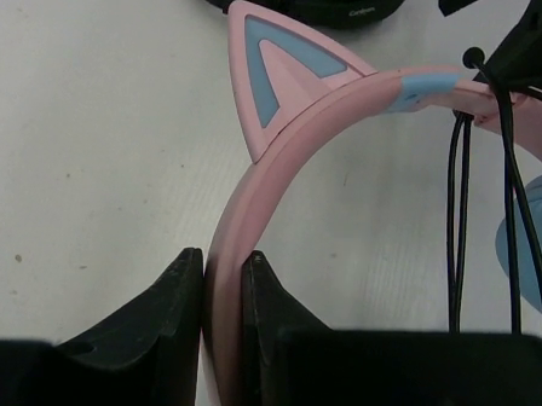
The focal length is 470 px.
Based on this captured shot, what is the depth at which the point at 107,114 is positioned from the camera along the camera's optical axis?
0.37 m

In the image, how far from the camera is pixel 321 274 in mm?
352

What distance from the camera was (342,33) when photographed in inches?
16.86

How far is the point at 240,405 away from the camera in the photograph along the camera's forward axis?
120mm

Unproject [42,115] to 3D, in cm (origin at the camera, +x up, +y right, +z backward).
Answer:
(6.9, -18.0, -36.1)

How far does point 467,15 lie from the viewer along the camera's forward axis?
0.46 m

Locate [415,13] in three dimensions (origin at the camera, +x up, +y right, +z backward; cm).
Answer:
(17.6, 13.4, -44.9)

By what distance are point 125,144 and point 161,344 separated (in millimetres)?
312

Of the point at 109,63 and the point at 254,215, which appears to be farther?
the point at 109,63

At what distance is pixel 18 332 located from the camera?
1.007 ft

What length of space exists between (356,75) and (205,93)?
26.2 cm

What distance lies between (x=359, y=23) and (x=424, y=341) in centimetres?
40.5

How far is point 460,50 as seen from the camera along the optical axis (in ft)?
1.45

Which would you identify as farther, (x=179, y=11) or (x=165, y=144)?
(x=179, y=11)

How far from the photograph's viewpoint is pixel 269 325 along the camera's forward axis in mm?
86

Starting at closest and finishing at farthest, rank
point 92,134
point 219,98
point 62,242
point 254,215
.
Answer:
point 254,215 → point 62,242 → point 92,134 → point 219,98

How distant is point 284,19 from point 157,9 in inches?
12.14

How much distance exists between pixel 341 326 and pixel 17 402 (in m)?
0.33

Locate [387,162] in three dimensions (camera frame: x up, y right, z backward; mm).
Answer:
(33, 94, -392)

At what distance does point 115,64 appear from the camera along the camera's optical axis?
38.6 cm

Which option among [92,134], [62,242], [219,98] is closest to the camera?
[62,242]

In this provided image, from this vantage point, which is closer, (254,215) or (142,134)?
(254,215)

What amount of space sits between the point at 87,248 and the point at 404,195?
0.810 feet
